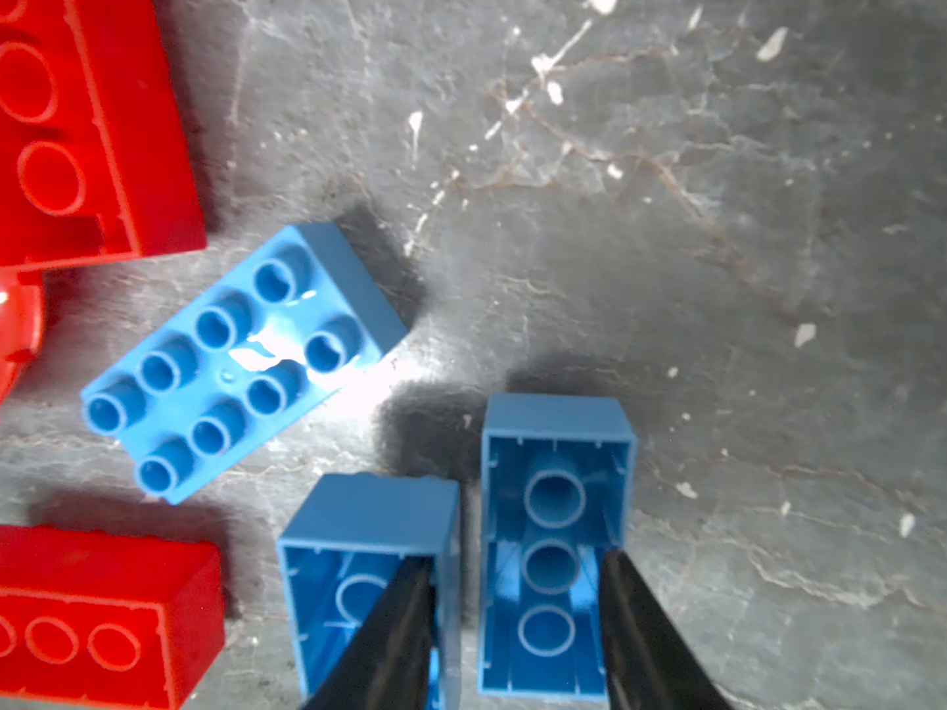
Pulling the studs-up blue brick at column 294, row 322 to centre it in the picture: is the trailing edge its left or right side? left
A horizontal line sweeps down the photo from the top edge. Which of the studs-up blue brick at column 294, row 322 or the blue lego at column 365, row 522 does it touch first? the studs-up blue brick
